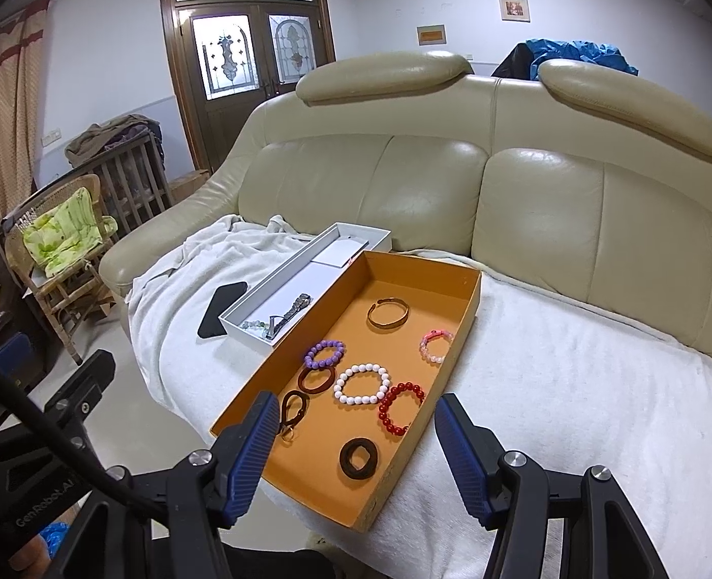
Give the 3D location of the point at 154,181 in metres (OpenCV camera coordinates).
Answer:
(-1.328, -0.747, 1.679)

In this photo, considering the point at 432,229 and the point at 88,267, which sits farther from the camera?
the point at 88,267

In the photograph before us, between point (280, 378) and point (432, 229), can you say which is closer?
point (280, 378)

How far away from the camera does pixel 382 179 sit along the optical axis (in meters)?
0.662

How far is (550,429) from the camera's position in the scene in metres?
0.277

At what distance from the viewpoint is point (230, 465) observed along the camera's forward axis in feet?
0.254

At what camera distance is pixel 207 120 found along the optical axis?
2.450 m

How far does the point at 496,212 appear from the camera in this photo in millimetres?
543

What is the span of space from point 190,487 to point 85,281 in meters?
1.631

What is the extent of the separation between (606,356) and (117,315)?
1.993 m

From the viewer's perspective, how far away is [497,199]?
545mm

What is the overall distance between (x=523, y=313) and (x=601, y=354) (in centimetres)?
14.6

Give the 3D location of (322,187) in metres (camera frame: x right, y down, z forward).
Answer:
(-0.080, -0.251, 0.737)

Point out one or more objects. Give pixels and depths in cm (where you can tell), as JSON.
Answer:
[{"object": "dark ring", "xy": [357, 458]}, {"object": "orange tray", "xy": [466, 287]}, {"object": "white box", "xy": [298, 260], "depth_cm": 60.0}, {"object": "gold bangle", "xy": [389, 313]}]

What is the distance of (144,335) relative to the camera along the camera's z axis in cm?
55.5

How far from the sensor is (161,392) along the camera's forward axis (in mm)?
493

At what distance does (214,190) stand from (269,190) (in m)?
0.280
